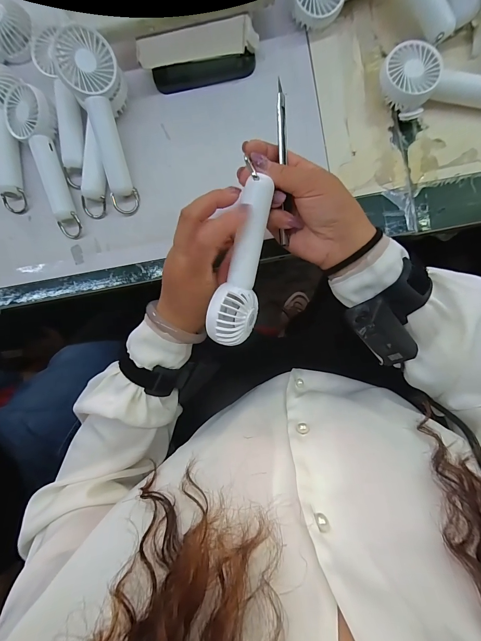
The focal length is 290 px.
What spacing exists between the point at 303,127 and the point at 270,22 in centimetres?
11.5

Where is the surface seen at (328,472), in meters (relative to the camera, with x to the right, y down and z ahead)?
(0.062, 0.107, 0.206)

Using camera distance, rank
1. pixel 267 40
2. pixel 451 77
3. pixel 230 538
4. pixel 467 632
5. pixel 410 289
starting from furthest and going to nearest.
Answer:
pixel 267 40 → pixel 451 77 → pixel 410 289 → pixel 230 538 → pixel 467 632

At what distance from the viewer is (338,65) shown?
322 millimetres

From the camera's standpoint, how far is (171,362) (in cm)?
30.2

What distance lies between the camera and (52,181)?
33.8 centimetres

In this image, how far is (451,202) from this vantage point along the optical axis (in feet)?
1.040

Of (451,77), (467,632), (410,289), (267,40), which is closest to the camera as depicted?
(467,632)

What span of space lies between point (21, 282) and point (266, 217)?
31.2 centimetres

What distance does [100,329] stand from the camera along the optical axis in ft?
1.982

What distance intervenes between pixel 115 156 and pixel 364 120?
0.278 m

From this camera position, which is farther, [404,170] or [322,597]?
[404,170]

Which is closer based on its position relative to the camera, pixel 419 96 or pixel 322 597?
pixel 322 597

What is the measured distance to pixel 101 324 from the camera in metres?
0.602

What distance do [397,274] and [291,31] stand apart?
30.7 centimetres

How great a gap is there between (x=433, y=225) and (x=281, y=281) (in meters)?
0.648

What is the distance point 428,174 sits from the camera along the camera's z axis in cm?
31.8

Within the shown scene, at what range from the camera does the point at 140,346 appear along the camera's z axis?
0.968ft

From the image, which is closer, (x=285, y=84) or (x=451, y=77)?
(x=451, y=77)

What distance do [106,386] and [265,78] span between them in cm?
38.9

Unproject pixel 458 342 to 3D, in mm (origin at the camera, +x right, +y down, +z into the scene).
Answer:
(184, 19, 247)

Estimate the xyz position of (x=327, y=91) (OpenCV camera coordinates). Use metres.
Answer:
(0.097, -0.256, 0.327)

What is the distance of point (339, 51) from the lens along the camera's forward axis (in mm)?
322
